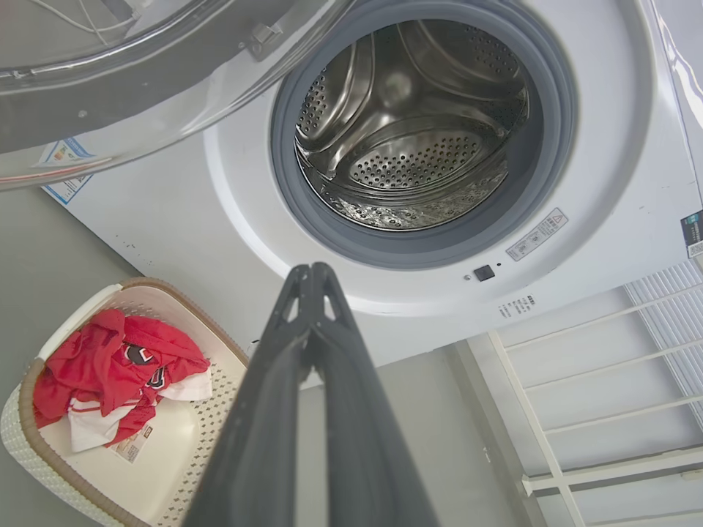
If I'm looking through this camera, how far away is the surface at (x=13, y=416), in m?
0.293 metres
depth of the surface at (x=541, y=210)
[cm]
46.6 centimetres
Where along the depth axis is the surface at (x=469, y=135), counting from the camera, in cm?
77.7 centimetres
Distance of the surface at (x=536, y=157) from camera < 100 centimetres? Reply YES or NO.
YES
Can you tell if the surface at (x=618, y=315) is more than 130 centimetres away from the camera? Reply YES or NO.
YES
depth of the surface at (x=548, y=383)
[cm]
178.6 centimetres
